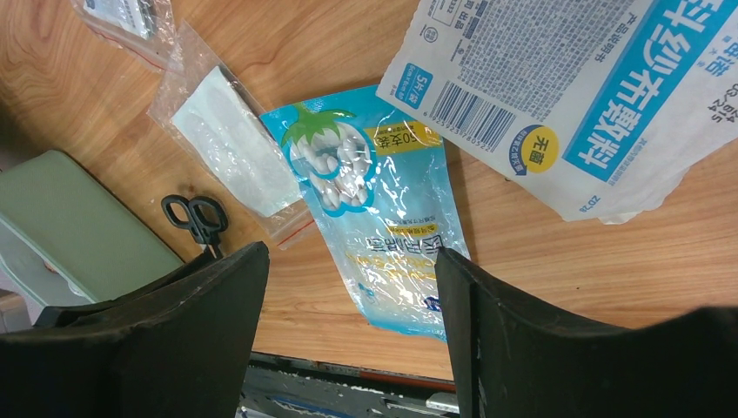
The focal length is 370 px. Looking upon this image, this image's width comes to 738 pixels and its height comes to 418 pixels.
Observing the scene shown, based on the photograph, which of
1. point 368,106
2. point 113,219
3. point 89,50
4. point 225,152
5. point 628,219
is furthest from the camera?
point 113,219

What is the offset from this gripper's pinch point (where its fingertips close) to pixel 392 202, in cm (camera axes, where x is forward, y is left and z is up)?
(3.4, -1.9, 2.0)

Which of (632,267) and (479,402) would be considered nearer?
(479,402)

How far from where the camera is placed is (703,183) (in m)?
0.128

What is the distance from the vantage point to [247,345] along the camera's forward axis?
12.4 centimetres

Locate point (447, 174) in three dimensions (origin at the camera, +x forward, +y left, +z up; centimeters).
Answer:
(16.4, -3.6, 1.4)

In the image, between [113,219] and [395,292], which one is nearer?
[395,292]

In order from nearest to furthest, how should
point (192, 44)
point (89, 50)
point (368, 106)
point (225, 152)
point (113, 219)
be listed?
point (368, 106) < point (192, 44) < point (225, 152) < point (89, 50) < point (113, 219)

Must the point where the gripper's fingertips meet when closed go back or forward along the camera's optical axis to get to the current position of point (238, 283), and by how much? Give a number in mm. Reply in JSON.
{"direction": "back", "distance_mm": 34}

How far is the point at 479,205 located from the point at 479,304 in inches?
3.69

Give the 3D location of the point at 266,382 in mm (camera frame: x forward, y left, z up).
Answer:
(493, 131, -233)

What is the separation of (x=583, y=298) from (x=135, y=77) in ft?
0.992

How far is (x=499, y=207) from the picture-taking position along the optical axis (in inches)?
6.78

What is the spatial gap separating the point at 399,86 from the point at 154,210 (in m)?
0.313

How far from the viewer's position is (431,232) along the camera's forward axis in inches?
7.32

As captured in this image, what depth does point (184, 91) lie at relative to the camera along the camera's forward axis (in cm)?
23.1

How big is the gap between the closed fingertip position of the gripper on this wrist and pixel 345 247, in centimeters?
7.5

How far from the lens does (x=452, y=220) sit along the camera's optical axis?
17.9 centimetres

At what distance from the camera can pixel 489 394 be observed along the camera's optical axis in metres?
0.083

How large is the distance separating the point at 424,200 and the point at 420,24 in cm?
7.8

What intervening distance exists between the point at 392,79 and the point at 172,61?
15.3 cm

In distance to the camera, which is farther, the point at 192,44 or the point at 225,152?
the point at 225,152

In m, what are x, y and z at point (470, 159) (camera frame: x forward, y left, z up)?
(0.166, -0.047, 0.021)

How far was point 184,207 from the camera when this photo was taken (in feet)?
0.988

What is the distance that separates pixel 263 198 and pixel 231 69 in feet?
0.271

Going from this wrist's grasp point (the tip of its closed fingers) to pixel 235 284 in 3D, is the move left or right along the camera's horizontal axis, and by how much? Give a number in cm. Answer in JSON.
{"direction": "left", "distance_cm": 3.4}

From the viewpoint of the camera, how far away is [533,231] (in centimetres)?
17.1
